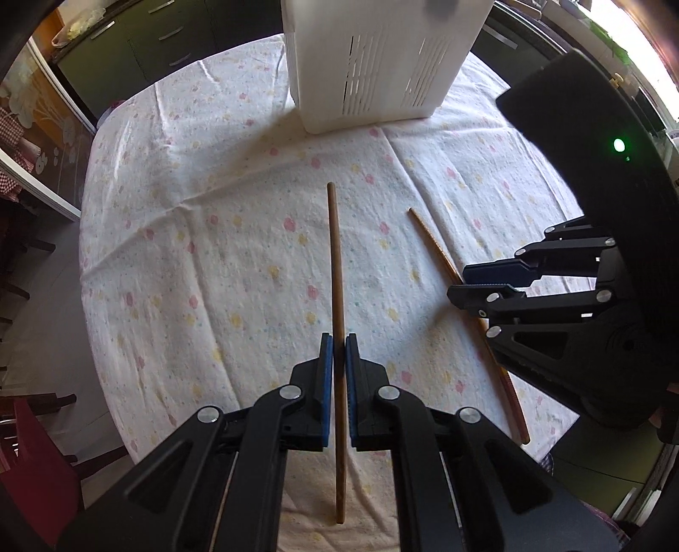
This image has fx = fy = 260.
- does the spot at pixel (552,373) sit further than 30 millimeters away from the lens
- yes
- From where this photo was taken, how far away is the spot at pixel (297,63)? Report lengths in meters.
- 0.124 meters
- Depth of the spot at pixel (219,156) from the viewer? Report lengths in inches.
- 7.4 inches
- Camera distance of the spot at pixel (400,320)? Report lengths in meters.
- 0.169 meters
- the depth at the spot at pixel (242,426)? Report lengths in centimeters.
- 6.9 centimeters
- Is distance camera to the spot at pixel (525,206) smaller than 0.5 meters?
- yes
